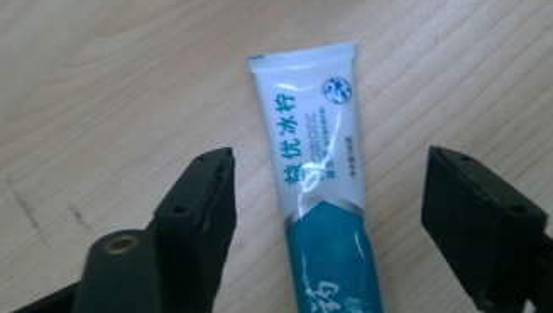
the spot at x=193, y=173 observed depth (millimeters): 90
lens-to-spot at x=171, y=137 distance (millimeters): 176
depth to the spot at x=533, y=107 (millimeters): 152
lens-to-spot at x=306, y=110 distance (millimeters): 153
estimated depth of the spot at x=21, y=137 (millimeters): 189
distance from the spot at x=146, y=51 to the spot at x=533, y=107 (millimeters): 179
sensor-to-spot at x=146, y=51 distance (millimeters): 182
